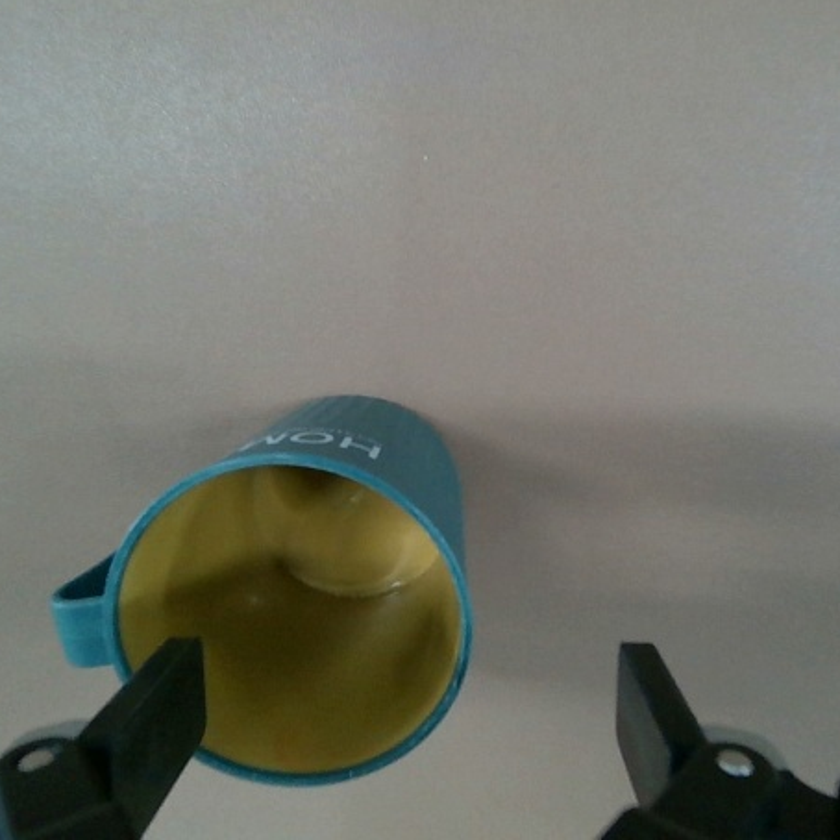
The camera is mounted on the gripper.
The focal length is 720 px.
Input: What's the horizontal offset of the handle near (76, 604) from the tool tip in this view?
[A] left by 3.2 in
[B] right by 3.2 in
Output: A
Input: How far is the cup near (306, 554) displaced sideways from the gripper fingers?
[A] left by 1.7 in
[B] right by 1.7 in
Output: A
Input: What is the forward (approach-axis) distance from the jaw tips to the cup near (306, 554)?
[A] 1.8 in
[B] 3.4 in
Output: B
